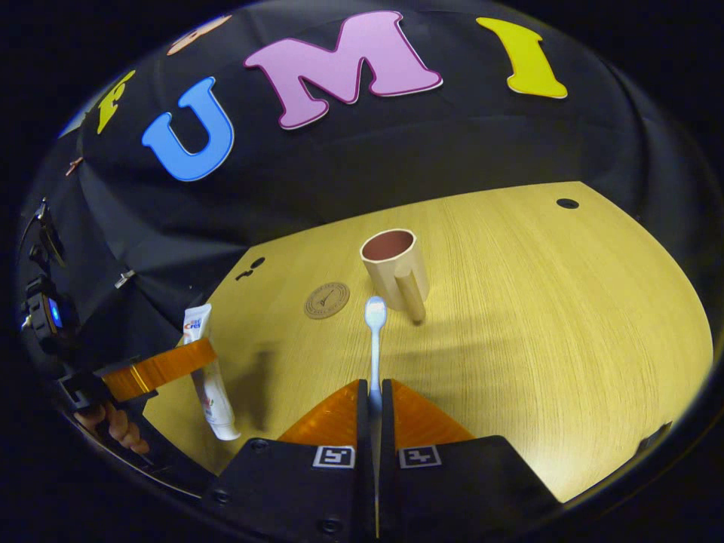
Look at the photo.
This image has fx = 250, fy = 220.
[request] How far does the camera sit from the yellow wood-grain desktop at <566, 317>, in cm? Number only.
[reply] 20.1
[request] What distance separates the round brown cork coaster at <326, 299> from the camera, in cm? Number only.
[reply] 41.8
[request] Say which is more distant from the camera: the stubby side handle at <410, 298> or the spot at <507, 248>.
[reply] spot at <507, 248>
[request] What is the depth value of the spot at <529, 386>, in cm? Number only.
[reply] 16.7
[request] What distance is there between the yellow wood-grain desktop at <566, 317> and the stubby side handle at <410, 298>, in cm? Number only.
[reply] 19.3
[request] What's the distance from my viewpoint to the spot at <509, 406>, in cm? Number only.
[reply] 16.2
